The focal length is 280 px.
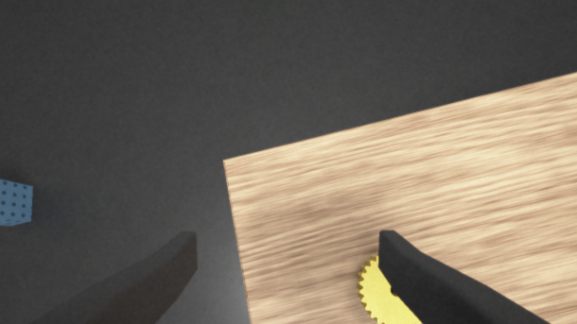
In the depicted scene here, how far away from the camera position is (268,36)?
1.35 m

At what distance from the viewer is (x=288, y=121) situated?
1.21m

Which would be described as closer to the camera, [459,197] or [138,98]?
[459,197]

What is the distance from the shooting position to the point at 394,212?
0.23 m

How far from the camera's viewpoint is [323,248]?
227 millimetres

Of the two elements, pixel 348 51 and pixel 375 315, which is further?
pixel 348 51

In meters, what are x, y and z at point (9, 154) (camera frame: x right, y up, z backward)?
(-1.246, 0.034, -1.279)

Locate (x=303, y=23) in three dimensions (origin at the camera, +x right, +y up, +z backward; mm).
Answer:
(73, 676, -1359)

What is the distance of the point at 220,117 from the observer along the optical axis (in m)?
1.24

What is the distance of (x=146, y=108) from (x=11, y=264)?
0.80 meters

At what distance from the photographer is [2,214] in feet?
3.50

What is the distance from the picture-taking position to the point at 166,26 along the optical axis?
142.4 centimetres

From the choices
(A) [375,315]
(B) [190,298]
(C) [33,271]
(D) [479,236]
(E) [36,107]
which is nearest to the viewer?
(A) [375,315]

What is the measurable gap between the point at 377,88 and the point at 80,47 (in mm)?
1474

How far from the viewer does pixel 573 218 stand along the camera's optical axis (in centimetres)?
21.7

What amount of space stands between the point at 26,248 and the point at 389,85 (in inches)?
64.58

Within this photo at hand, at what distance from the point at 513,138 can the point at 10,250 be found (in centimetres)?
163.2
